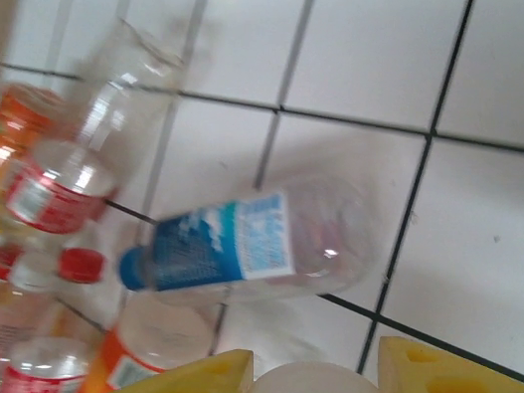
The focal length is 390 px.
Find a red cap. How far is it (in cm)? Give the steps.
Location: (80, 264)
Edge pixels: (79, 282), (83, 249)
Size in pixels = √((83 − 79)² + (282 − 249)²) = 33 px
Actual size ≈ 2.4 cm
Depth = focal length × actual size / size in pixels = 390 × 2.4 / 33 = 28.4 cm
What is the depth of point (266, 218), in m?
0.181
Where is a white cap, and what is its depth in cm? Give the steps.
Location: (33, 270)
Edge pixels: (31, 290), (36, 252)
Size in pixels = √((36 − 31)² + (290 − 252)²) = 38 px
Actual size ≈ 3.0 cm
Depth = focal length × actual size / size in pixels = 390 × 3.0 / 38 = 30.8 cm
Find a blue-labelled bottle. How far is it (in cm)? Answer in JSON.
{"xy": [294, 240], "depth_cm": 17.4}
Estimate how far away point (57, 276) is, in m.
0.305
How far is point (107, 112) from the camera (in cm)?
29.9
